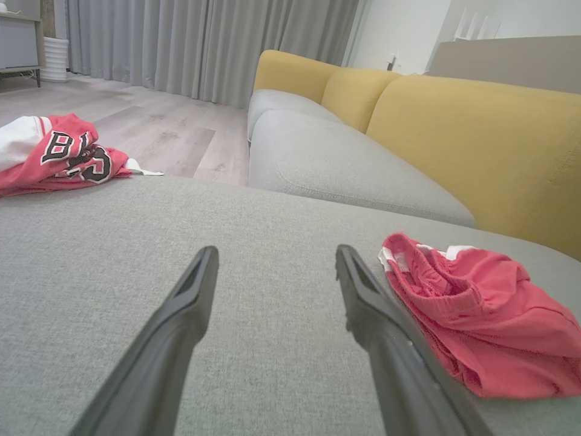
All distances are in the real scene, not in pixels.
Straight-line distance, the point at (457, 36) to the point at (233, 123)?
178.0 cm

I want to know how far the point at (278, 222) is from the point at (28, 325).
25.8 cm

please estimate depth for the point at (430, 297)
23.5 cm

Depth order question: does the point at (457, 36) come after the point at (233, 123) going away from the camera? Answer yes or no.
no

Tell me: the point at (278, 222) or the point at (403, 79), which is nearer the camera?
the point at (278, 222)

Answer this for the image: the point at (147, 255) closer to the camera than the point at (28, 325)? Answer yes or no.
no

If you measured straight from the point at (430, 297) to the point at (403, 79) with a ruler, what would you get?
154.3 cm

